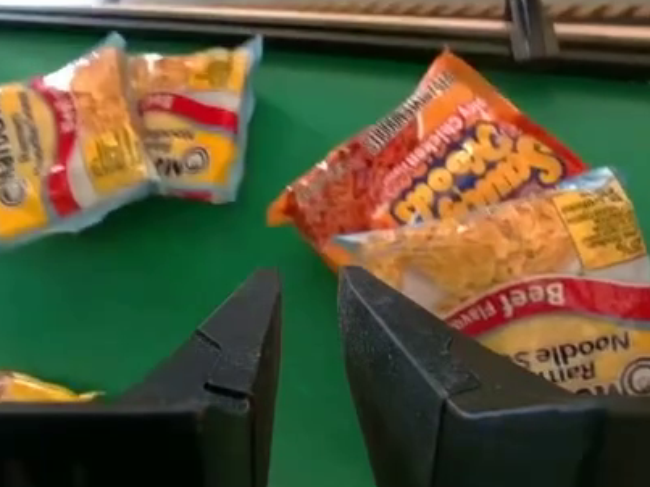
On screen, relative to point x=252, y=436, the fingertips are higher.
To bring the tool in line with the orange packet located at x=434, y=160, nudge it right.
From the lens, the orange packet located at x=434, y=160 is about 11.2 in away.
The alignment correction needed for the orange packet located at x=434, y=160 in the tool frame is 3.1 in right and 0.9 in down.
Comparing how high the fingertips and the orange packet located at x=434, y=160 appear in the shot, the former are lower.
